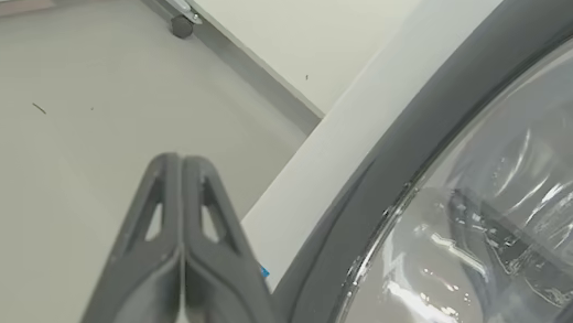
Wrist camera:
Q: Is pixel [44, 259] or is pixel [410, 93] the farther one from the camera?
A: Pixel [44, 259].
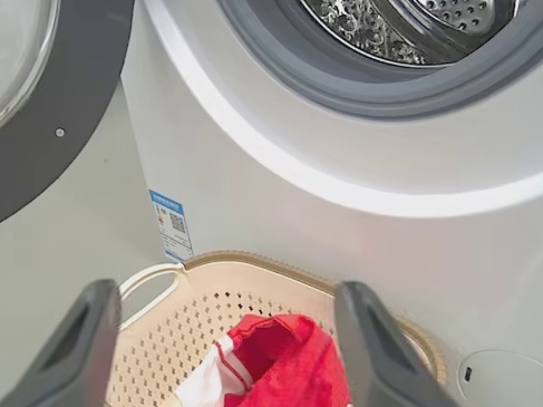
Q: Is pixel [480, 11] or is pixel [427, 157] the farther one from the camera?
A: Pixel [480, 11].
